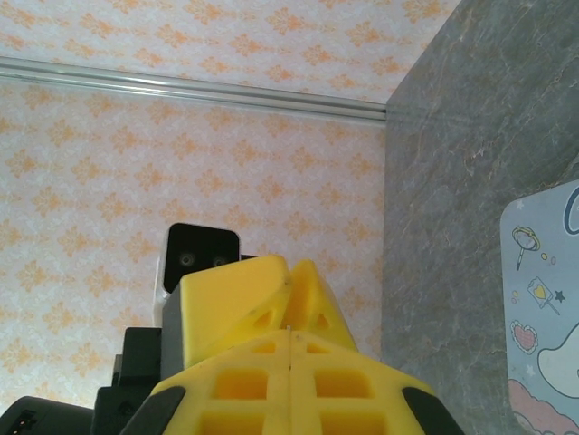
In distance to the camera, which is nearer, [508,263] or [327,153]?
[508,263]

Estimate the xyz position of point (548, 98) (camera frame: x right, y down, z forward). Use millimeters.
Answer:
(212, -96, 290)

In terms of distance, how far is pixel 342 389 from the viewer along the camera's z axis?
0.238ft

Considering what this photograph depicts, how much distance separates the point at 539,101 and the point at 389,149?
0.363m

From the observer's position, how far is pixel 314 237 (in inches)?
28.39

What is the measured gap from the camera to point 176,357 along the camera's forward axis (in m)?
0.103

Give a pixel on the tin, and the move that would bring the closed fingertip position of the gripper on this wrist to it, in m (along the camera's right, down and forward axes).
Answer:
[547, 308], offset (0.132, 0.014, 0.088)

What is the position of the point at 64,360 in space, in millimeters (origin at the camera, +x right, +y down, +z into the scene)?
(-418, 266, 641)

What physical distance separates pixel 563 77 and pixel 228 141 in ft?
1.895

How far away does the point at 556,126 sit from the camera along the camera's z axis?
0.279 m

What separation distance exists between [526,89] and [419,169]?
0.216m

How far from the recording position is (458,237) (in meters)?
0.407

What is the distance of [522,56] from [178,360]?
38.2cm

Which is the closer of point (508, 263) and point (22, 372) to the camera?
point (508, 263)

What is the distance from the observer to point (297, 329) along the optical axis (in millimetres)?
110

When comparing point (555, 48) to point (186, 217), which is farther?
point (186, 217)

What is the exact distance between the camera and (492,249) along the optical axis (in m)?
0.343

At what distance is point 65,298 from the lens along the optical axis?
657 mm
